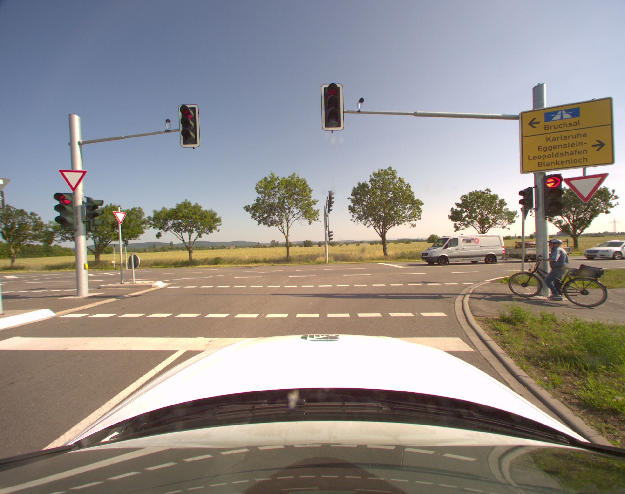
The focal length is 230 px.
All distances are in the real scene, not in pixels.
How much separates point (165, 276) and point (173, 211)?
21497 millimetres

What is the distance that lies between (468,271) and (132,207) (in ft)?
148

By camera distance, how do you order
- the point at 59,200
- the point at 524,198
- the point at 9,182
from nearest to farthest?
the point at 9,182 < the point at 59,200 < the point at 524,198

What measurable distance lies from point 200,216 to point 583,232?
5682 cm

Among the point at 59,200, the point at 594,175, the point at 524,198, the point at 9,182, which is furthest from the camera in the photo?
the point at 524,198

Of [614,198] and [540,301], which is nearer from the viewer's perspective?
[540,301]

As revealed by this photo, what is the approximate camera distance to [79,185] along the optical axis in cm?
790

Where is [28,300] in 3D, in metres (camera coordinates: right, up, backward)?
(-9.25, -1.74, -7.49)

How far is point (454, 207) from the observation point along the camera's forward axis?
1361 inches

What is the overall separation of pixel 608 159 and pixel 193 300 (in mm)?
12086

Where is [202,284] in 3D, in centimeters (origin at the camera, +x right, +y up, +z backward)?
(-500, -169, -1020)

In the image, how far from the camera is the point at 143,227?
124 feet

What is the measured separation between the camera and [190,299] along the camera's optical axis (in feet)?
23.3

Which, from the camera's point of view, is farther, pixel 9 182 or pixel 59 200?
pixel 59 200

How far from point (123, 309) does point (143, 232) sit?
3951cm

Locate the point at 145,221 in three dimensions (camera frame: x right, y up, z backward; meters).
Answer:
(-28.25, 3.95, -38.61)

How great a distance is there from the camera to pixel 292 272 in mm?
15209

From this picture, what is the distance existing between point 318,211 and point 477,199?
22.5 metres

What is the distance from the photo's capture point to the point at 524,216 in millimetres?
9116

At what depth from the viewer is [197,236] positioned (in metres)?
35.3

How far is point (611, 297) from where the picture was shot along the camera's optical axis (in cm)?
670

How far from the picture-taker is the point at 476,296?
264 inches
